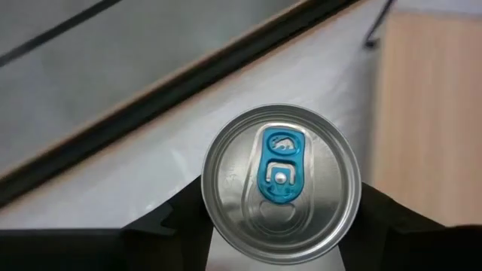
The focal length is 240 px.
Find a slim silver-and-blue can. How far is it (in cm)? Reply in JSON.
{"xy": [280, 187], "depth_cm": 8.3}
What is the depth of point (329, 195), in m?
0.082
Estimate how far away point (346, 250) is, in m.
0.081
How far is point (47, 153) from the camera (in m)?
0.238
